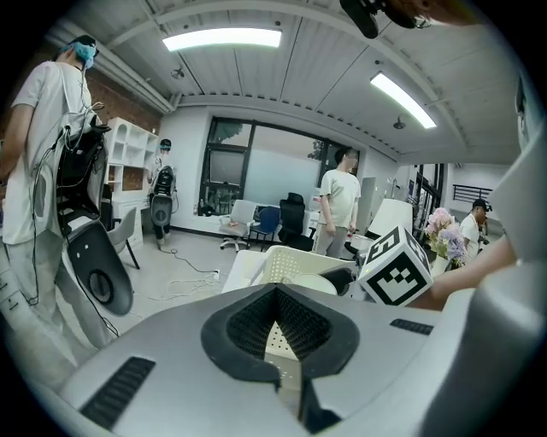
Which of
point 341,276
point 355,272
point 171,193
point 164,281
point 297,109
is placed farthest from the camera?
point 297,109

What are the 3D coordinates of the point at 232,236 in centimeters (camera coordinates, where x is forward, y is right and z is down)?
(241.7, -78.2, 31.7)

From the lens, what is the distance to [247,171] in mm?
2657

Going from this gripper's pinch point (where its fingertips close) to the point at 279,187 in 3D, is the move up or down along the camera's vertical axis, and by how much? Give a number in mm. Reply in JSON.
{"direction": "up", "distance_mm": 783}

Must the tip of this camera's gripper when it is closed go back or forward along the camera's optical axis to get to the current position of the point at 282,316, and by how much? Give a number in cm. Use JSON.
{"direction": "back", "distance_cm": 2.7}

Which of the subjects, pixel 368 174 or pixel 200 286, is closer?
pixel 200 286

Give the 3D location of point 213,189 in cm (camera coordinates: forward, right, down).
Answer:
(268.4, -133.9, -68.0)

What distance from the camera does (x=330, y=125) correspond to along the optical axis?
2181 millimetres

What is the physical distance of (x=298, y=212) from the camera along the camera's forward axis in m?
2.10

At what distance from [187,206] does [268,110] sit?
2.49 m

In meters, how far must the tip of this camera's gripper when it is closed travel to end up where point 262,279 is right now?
0.16

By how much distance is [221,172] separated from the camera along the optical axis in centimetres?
262.5

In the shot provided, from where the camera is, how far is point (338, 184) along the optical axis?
1.26 m

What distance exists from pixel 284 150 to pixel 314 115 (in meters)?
0.97

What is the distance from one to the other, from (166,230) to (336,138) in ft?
12.82

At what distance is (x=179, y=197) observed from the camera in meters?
2.29

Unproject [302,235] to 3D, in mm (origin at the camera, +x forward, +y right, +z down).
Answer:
(2363, 547, 275)

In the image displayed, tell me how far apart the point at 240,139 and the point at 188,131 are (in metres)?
1.10

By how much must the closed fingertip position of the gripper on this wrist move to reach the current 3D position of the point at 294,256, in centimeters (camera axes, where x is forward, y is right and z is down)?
(21.3, 4.6, 4.0)

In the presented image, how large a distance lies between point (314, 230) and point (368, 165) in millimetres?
2168

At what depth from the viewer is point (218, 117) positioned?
90.38 inches

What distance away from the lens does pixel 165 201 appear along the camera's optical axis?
1580mm

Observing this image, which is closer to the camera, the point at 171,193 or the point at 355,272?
the point at 355,272

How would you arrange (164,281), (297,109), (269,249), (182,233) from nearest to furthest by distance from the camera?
(269,249) → (164,281) → (297,109) → (182,233)

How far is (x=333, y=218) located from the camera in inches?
53.16

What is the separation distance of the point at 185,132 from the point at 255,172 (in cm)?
171.0
